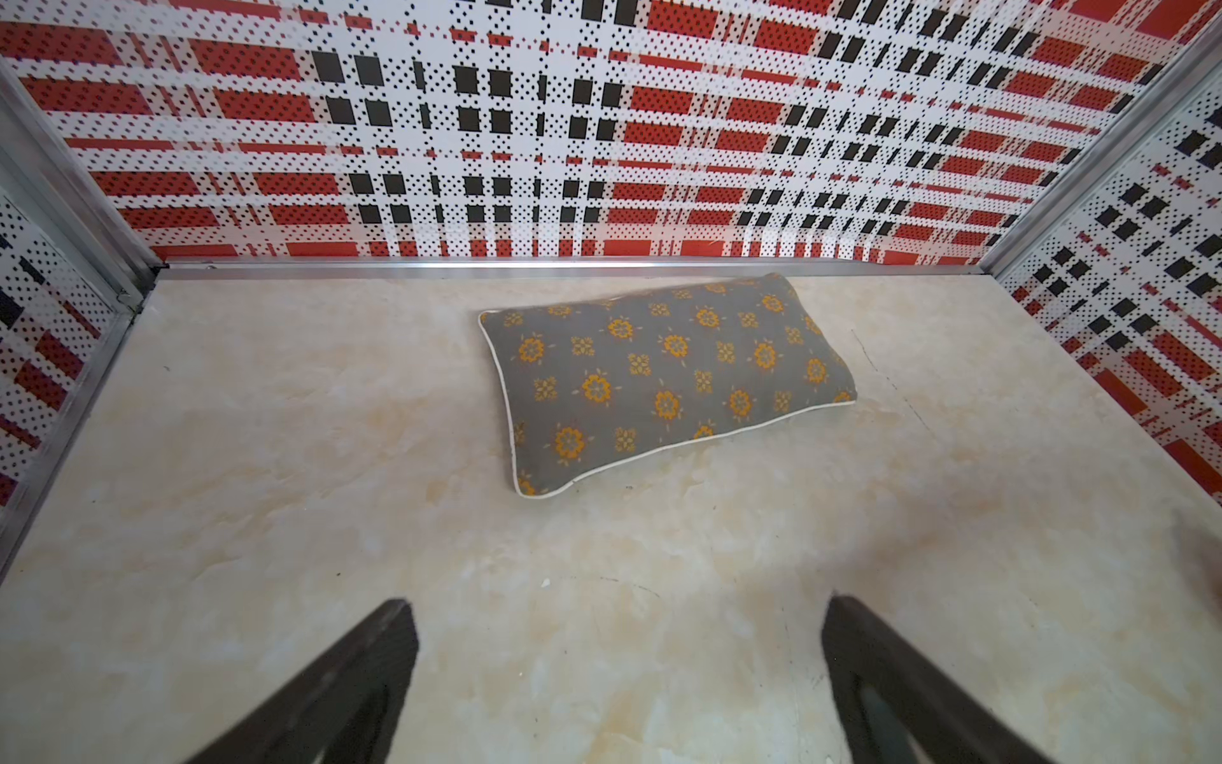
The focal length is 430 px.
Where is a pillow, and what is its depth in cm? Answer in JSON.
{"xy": [634, 375], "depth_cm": 37.1}
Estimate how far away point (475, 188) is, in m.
0.474
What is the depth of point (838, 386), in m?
0.451
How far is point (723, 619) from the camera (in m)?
0.328
